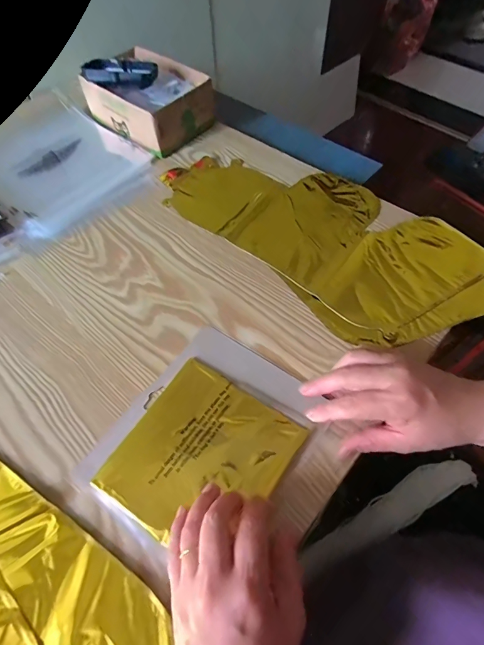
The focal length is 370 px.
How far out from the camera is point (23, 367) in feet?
1.293

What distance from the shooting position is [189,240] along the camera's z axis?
482mm

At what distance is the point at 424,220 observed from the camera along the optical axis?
0.478 metres

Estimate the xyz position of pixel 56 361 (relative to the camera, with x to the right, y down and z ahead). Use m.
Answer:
(-0.199, 0.041, 0.396)

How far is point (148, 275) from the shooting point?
0.452m

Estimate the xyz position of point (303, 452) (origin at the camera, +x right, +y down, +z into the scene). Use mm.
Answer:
(54, 115, 327)

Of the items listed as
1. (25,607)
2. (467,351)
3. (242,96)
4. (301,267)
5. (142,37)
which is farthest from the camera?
(242,96)

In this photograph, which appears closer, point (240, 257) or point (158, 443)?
point (158, 443)

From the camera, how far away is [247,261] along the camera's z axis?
45.4cm

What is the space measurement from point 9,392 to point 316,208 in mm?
425

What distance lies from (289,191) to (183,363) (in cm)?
29.1

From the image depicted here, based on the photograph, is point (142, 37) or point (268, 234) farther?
point (142, 37)

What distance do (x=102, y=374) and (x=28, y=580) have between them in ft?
0.582

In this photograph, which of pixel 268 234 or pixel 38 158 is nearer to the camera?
pixel 268 234

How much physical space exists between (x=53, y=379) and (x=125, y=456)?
0.402ft

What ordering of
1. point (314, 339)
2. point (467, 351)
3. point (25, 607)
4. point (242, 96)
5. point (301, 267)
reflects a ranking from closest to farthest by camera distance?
point (25, 607) → point (314, 339) → point (301, 267) → point (467, 351) → point (242, 96)

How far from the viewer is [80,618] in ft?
0.892

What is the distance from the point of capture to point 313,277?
1.424 ft

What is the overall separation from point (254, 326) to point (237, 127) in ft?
1.312

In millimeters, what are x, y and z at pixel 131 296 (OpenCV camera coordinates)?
(-131, -31, 436)

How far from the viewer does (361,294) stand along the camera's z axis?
0.420m

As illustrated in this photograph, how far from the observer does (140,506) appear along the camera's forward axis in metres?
0.307

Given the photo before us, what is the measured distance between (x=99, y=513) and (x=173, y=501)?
6.6 cm
